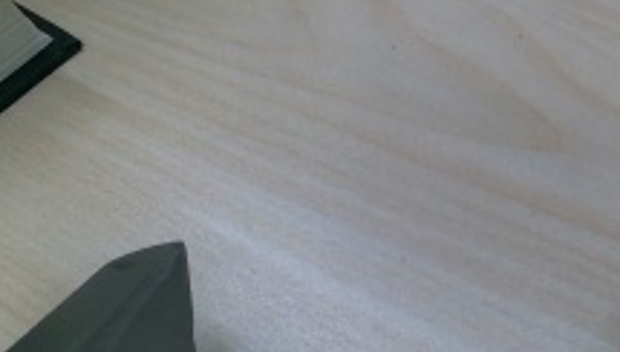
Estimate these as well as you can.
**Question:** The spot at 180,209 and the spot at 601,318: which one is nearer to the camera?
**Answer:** The spot at 601,318 is in front.

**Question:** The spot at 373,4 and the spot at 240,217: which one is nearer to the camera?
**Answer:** The spot at 240,217 is in front.

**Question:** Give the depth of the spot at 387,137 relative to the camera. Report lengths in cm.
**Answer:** About 12.6 cm from the camera.

